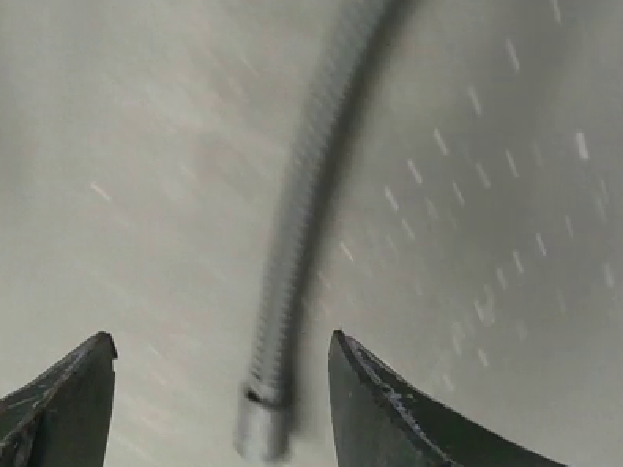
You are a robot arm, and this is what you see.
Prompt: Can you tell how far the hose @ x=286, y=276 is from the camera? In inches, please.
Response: 8.5 in.

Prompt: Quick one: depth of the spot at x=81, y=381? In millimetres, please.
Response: 107 mm.

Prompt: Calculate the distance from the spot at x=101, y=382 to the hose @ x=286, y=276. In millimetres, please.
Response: 98 mm.

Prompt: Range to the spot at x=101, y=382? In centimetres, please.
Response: 12.6 cm.

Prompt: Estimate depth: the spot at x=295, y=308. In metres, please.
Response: 0.223 m.

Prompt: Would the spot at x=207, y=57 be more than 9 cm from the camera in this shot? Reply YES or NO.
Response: YES.

